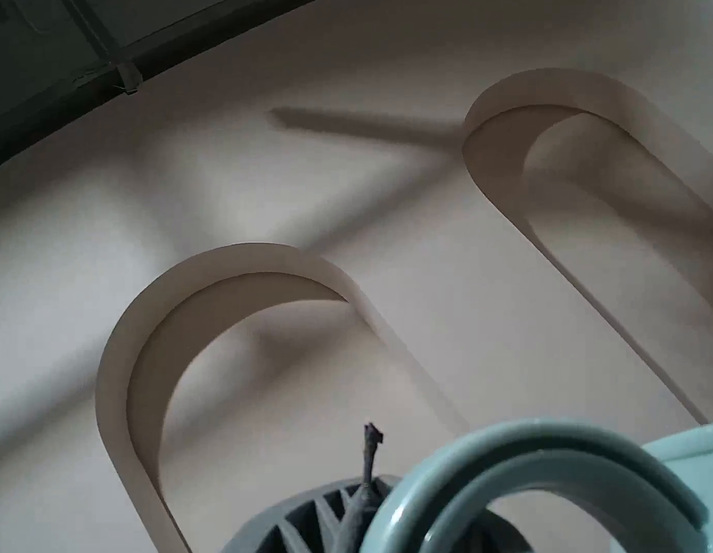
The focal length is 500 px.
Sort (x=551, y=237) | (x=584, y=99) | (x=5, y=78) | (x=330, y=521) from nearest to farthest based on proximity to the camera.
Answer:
(x=330, y=521) < (x=551, y=237) < (x=584, y=99) < (x=5, y=78)

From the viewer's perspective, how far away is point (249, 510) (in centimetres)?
130.8

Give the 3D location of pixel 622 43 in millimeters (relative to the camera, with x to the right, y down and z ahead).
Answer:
(1037, -936, 1880)

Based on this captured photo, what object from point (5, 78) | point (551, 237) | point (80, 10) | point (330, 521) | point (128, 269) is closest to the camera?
point (330, 521)

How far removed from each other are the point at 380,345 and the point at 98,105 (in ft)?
4.541

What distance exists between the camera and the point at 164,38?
1973 mm

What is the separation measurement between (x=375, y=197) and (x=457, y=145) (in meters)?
0.340

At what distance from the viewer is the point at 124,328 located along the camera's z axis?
1431 mm

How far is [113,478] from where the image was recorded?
3.891 ft

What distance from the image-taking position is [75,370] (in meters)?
1.333

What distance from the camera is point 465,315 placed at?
135.6 centimetres

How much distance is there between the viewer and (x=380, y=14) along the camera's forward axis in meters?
2.004

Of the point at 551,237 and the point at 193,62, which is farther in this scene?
the point at 193,62

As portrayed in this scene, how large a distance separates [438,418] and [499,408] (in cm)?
21.9

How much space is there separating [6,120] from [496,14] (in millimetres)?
1928

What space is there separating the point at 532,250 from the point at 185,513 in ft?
4.090

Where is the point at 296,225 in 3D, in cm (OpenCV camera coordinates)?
(-18.1, -15.8, 152.6)

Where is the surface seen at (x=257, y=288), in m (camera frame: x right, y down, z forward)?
(-0.325, 0.032, 1.634)

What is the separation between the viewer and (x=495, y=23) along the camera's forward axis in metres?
1.950

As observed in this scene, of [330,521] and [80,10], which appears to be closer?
[330,521]

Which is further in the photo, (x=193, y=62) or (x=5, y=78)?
(x=5, y=78)

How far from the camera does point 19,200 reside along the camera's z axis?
1.645 m

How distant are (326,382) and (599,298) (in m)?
0.924
